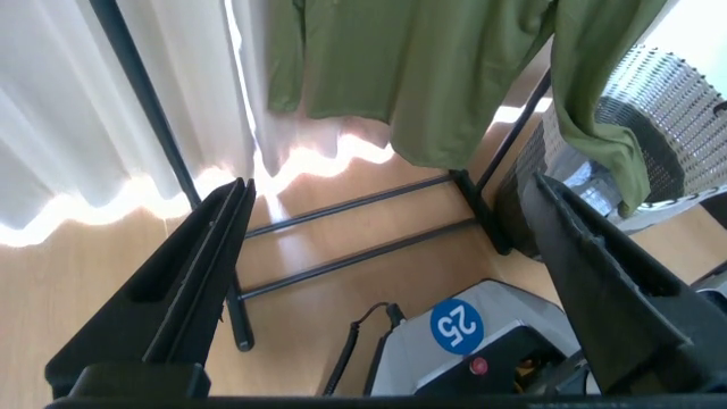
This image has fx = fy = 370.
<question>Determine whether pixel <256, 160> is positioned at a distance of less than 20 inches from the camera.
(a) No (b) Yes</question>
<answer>a</answer>
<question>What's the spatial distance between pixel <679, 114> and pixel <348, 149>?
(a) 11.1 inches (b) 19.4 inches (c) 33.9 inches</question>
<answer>c</answer>
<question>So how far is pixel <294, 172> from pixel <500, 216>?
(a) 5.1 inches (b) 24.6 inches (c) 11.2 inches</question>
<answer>b</answer>
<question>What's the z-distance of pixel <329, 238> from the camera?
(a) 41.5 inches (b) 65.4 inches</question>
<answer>a</answer>
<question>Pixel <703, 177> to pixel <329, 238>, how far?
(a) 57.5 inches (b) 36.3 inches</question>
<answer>b</answer>
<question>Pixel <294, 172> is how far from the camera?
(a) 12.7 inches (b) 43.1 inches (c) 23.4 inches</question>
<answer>b</answer>
